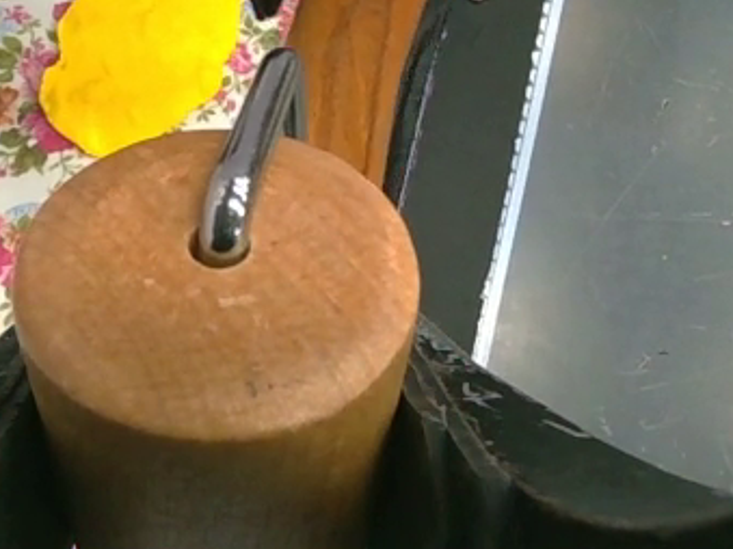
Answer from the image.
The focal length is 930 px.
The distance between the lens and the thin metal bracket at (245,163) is 3.7 inches.
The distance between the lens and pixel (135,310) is 3.4 inches.
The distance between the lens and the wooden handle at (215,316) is 3.4 inches.
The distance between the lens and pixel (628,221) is 22.6 inches.
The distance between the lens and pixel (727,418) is 22.6 inches.
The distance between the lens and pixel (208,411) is 3.2 inches.
